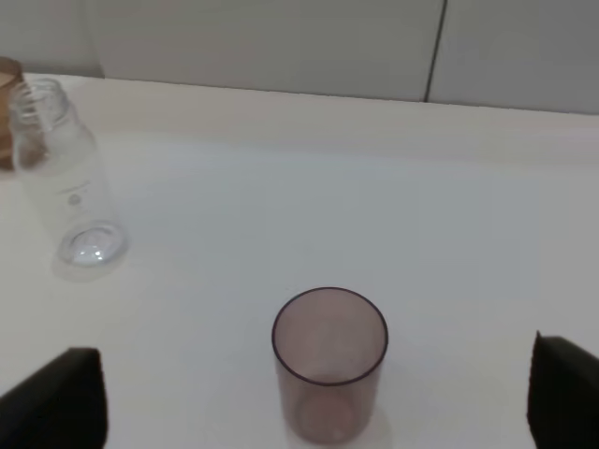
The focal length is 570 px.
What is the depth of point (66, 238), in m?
0.475
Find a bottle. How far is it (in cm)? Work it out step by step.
Position in the image: (57, 163)
Endpoints: (27, 82), (96, 265)
Apparent size = √((96 - 27)² + (265 - 82)²) = 196 px
Real size ≈ 15.7 cm
Depth = focal length × real size / apparent size = 570 × 15.7 / 196 = 45.7 cm
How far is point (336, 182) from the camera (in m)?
0.569
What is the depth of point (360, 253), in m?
0.499
